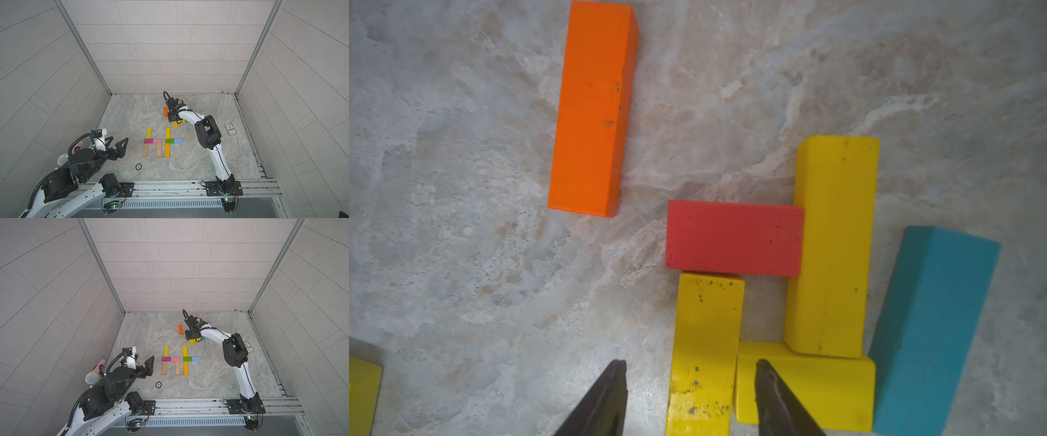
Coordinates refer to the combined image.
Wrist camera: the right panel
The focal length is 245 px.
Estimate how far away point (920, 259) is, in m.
0.111
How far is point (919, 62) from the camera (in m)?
0.118
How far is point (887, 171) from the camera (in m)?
0.121
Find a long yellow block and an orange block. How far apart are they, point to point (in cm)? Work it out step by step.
Long yellow block: at (704, 351), depth ≈ 11.6 cm
Orange block: at (592, 108), depth ≈ 11.5 cm
Offset in the image plane ≈ 11.9 cm
Depth offset = 11.6 - 11.5 = 0.1 cm
Total distance = √(offset in the image plane² + depth offset²) = √(11.9² + 0.1²) = 11.9 cm
